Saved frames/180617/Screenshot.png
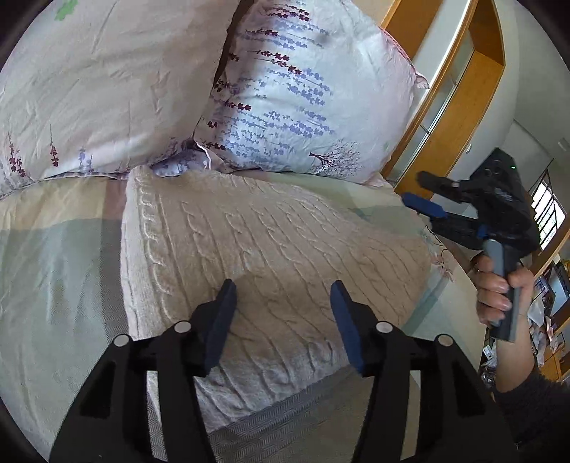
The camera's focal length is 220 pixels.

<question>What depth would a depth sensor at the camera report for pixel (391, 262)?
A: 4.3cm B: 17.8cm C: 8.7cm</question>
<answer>B</answer>
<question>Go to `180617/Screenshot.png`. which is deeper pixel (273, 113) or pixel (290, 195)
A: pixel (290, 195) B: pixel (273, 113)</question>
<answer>B</answer>
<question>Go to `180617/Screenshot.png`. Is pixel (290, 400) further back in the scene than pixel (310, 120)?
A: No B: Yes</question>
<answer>A</answer>
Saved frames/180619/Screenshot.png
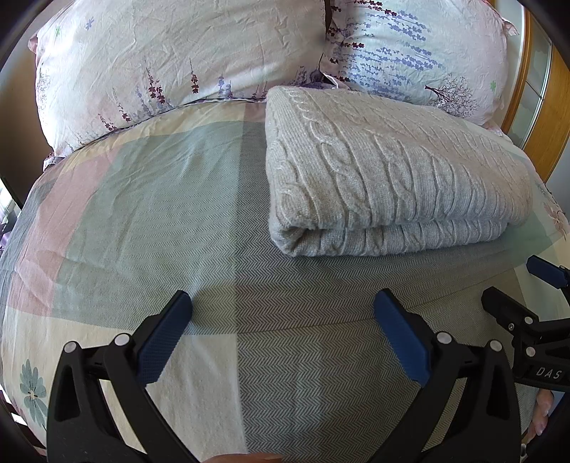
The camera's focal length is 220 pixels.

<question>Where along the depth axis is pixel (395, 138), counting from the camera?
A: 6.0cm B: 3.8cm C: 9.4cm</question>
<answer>C</answer>
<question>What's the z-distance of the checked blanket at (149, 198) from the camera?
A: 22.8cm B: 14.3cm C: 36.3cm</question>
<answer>B</answer>
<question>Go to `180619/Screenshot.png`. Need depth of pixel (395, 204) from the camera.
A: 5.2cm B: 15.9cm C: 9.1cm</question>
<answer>C</answer>
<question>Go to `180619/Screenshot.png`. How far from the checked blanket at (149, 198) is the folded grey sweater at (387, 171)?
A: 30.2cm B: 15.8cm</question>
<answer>B</answer>
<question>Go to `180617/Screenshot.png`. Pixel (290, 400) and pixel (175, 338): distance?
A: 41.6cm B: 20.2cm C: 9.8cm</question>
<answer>C</answer>
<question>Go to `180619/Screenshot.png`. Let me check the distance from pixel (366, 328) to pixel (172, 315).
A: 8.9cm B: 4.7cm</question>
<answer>A</answer>
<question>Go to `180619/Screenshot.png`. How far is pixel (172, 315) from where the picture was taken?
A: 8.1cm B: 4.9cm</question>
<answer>A</answer>
